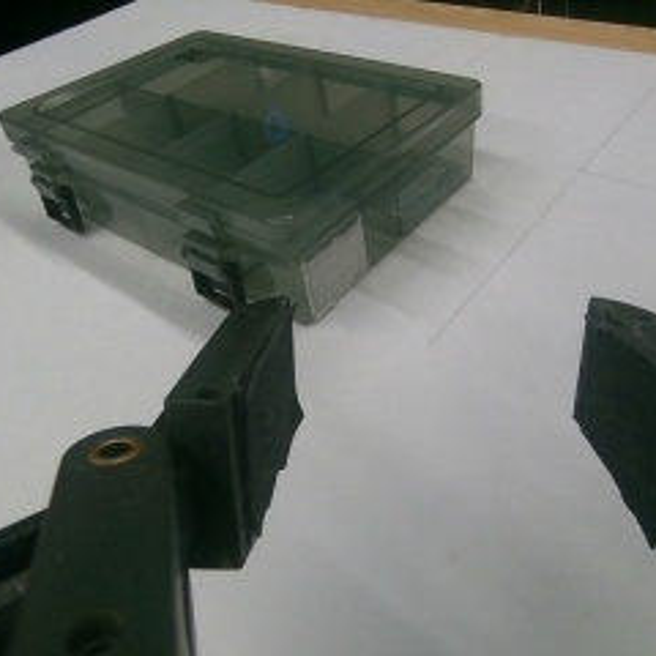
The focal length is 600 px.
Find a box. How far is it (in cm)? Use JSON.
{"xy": [321, 184], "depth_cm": 21.1}
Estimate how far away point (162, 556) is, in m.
0.055
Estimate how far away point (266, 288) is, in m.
0.226
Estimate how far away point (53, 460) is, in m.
0.196
